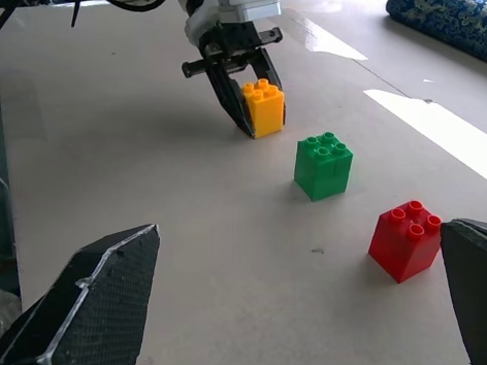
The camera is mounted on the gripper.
Q: Give me the width of the red cube, please. Report lengths in inches. No need to be exact. Say it as you would aloud.
A: two inches
Q: Estimate the distance from the camera to the red cube. Report lengths in inches. No need to be exact. Say it as you would aloud.
A: ten inches
